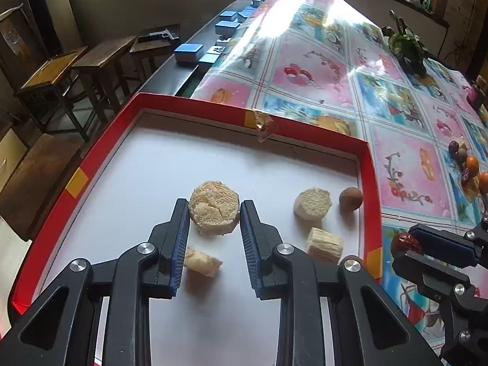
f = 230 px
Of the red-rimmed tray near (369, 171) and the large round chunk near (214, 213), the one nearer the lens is the large round chunk.
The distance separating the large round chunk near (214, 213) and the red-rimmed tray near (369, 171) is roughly 0.163 meters.
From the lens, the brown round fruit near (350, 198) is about 0.166 meters away.
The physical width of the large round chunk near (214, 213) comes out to 0.026 meters.
